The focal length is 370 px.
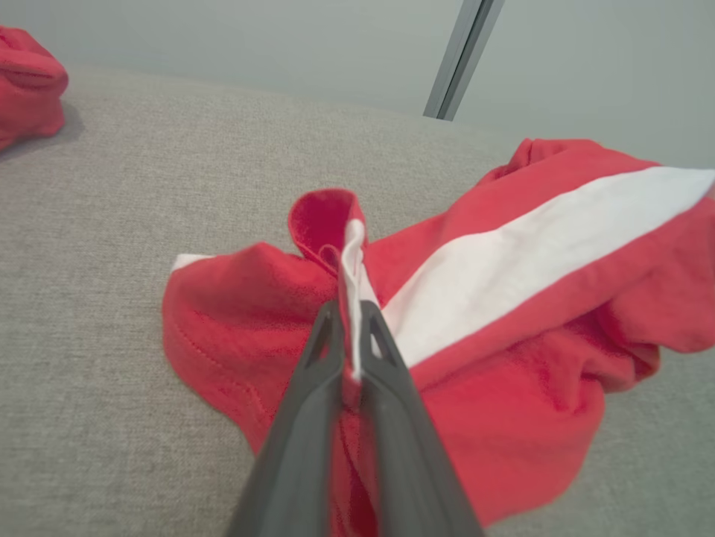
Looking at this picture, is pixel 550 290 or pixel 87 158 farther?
pixel 87 158

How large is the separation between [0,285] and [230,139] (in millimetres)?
157

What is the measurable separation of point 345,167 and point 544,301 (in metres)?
0.176

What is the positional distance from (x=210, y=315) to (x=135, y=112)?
209 mm

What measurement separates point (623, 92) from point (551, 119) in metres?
0.140

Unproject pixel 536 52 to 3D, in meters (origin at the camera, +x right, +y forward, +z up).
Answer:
(0.315, 0.646, 0.379)

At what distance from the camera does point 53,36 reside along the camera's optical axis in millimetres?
524

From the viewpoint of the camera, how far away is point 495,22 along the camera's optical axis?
0.609 metres

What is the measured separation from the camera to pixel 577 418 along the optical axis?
0.381 ft

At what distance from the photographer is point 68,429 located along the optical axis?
4.60 inches

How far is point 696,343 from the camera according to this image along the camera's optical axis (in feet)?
0.442

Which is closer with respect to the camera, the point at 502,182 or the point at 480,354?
the point at 480,354

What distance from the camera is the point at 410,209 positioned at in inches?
9.44

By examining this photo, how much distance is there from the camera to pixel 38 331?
0.443 ft

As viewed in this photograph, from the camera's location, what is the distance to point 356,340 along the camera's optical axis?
0.086 metres

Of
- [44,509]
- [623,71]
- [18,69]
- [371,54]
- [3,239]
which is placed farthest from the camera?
[623,71]

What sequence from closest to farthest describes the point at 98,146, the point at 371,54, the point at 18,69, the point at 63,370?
the point at 63,370 < the point at 18,69 < the point at 98,146 < the point at 371,54

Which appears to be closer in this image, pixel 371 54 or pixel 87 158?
pixel 87 158

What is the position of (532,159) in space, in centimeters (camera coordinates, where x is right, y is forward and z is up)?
(9.4, 19.6, 5.8)

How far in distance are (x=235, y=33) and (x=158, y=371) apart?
59.0 centimetres

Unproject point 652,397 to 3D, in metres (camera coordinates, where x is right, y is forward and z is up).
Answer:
(0.155, 0.184, -0.067)

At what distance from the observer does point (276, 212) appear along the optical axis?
0.209m

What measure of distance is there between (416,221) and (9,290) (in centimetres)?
20.2
